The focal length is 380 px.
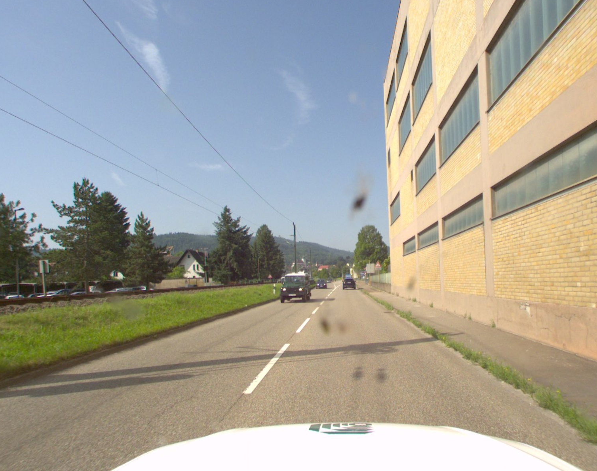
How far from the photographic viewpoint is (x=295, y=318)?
15.0 m

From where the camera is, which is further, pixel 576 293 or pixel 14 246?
pixel 14 246

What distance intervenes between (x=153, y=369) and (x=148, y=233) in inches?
1911

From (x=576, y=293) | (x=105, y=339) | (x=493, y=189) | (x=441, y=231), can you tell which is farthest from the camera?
(x=441, y=231)

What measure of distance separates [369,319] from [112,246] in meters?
33.0

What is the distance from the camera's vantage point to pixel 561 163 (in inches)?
273

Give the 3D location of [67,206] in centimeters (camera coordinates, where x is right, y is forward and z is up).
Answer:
(-2201, 4011, 250)

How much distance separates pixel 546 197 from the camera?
7228 mm

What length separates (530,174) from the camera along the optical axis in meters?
8.14

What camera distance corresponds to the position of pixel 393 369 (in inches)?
241

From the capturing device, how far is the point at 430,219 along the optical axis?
17384 mm

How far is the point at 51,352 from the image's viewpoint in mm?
7235

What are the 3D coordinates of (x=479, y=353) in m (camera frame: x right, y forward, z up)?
(3.17, 6.24, -2.03)

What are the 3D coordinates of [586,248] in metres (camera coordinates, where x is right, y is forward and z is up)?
(4.79, 5.94, -0.21)

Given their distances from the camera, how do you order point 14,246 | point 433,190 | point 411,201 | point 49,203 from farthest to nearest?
point 49,203 > point 14,246 > point 411,201 > point 433,190

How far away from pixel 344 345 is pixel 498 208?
5.56 meters

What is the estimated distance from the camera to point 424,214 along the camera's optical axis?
18.7 m

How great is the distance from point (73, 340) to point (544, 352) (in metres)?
9.34

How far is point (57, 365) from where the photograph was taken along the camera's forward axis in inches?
280

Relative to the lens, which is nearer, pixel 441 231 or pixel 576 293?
pixel 576 293

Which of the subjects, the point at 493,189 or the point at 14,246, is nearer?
the point at 493,189

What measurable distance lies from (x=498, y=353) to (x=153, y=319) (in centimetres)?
988

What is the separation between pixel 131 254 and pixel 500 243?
48.0m
